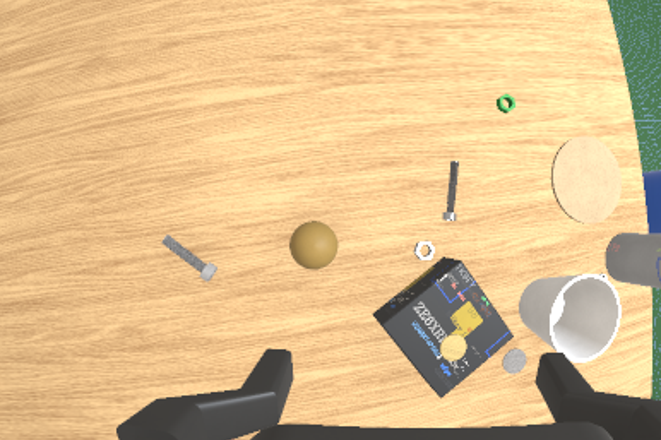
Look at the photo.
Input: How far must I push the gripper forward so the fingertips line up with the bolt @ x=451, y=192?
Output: ~29.6 centimetres.
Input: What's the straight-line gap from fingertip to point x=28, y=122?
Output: ~43.5 centimetres.
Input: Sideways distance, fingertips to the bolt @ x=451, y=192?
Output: 4.9 centimetres to the right.
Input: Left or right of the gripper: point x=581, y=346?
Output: Right.
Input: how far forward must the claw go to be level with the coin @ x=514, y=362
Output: ~27.5 centimetres.
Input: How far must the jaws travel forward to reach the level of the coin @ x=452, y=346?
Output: ~22.3 centimetres.
